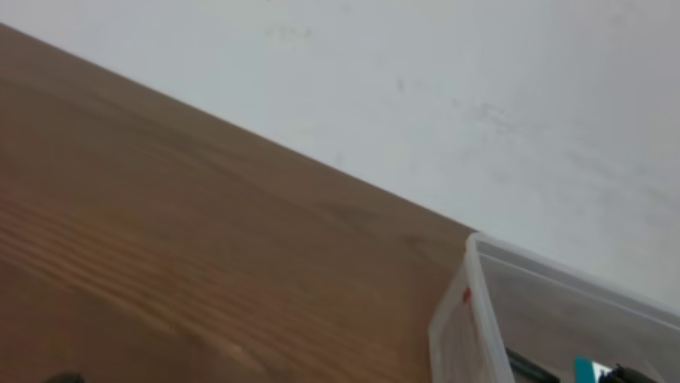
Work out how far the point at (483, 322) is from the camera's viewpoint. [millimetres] roughly 293mm
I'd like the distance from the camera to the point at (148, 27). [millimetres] roughly 609mm
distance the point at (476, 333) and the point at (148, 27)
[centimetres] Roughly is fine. roughly 53cm
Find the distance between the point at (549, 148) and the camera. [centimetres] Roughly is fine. roughly 57cm
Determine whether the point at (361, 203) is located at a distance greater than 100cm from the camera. no
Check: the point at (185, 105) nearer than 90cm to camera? yes
